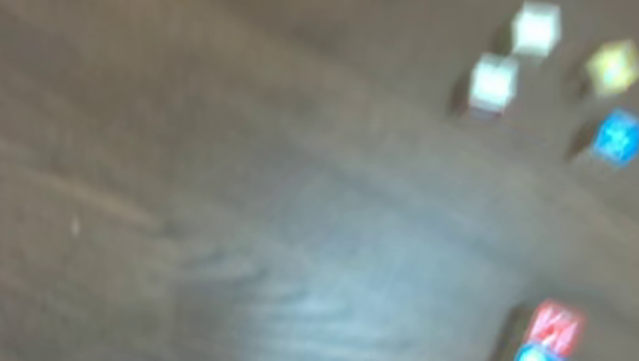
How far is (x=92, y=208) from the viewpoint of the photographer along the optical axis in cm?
36.5

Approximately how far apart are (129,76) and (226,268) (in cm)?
15.3

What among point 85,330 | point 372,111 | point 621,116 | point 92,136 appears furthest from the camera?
point 621,116

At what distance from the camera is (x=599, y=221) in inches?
16.06

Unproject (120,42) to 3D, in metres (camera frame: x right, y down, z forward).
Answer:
(-0.142, -0.098, 0.398)

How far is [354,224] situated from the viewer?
15.10 inches

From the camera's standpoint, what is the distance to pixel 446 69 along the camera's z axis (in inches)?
16.74

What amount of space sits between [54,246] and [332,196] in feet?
0.614

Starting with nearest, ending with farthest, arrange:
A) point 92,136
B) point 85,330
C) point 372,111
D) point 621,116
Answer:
point 85,330 → point 92,136 → point 372,111 → point 621,116

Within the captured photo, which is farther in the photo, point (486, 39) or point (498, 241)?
point (486, 39)

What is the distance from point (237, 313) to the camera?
0.358 metres

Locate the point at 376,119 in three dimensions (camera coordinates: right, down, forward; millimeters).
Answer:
(43, -45, 407)

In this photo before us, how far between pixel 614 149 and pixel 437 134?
12.9 centimetres

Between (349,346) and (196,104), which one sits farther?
(196,104)

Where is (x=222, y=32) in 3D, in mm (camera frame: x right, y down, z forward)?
(-71, -109, 410)

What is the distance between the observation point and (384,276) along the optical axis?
0.377m

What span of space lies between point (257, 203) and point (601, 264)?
0.261 m

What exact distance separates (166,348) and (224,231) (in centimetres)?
8.4

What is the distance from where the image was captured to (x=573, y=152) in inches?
16.53

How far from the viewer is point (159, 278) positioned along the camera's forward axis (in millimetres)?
358

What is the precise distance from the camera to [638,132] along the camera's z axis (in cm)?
39.5

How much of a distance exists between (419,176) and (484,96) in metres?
0.074

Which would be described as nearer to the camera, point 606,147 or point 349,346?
point 349,346
